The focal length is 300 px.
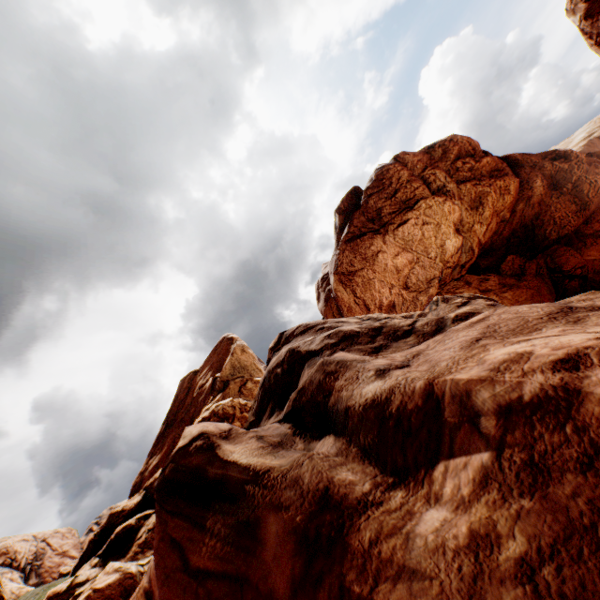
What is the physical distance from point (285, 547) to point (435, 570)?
2.18 meters

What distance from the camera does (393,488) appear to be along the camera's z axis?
13.8 feet

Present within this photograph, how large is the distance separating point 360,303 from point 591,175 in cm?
2399

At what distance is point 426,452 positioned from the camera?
13.6 ft

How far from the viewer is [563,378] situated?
3.40m

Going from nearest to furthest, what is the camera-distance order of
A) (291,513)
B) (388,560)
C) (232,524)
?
(388,560), (291,513), (232,524)

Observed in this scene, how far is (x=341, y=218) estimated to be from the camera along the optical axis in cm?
3506

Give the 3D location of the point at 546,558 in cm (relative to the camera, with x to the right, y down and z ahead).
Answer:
(212, 222, 258)

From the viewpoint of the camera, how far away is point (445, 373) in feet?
14.9

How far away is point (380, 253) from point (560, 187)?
1832 cm

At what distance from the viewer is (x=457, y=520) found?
10.8 ft

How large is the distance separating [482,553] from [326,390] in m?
4.07

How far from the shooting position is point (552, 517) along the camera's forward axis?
2723mm

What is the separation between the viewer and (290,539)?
14.3 feet

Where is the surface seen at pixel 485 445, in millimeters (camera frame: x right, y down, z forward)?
(2217, 1745, 3592)

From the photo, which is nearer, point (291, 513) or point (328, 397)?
point (291, 513)

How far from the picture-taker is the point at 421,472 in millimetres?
4082

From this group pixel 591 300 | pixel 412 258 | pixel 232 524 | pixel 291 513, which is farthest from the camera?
pixel 412 258

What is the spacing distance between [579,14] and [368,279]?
3495 cm

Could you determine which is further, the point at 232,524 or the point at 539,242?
the point at 539,242

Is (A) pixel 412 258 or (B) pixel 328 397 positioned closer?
(B) pixel 328 397

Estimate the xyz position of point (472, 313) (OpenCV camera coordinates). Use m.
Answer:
(5.25, 0.41, 9.16)

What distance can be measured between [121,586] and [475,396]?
51.4ft
